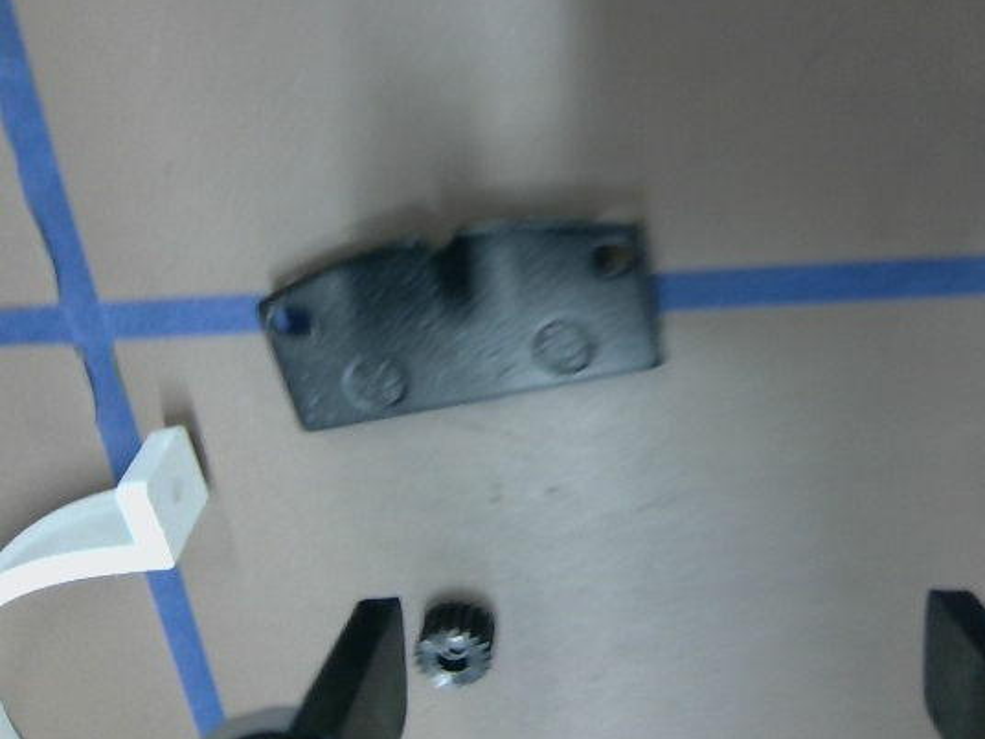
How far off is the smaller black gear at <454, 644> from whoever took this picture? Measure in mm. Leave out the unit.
263
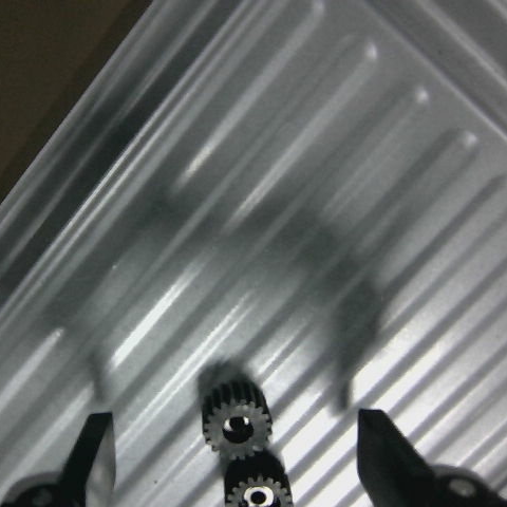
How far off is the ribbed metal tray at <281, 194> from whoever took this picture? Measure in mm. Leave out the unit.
148
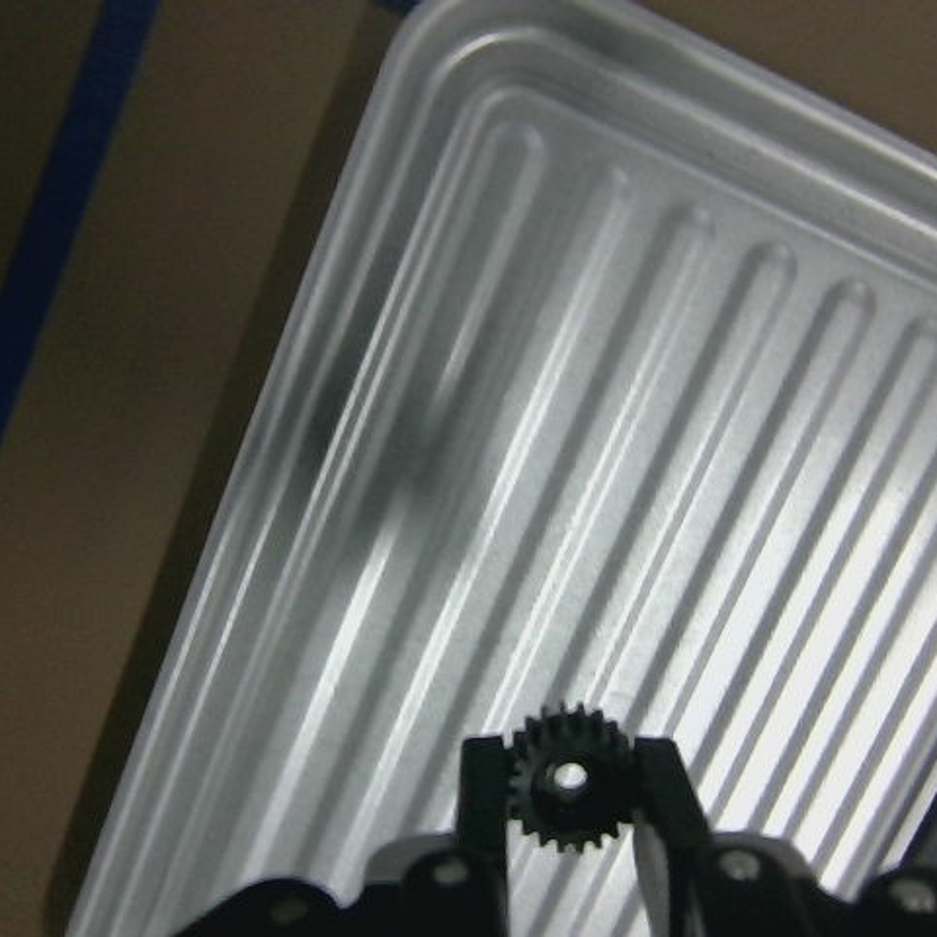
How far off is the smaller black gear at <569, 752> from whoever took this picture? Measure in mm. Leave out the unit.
147
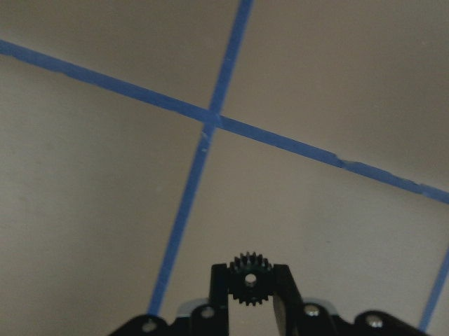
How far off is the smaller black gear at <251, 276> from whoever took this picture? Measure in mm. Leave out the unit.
151
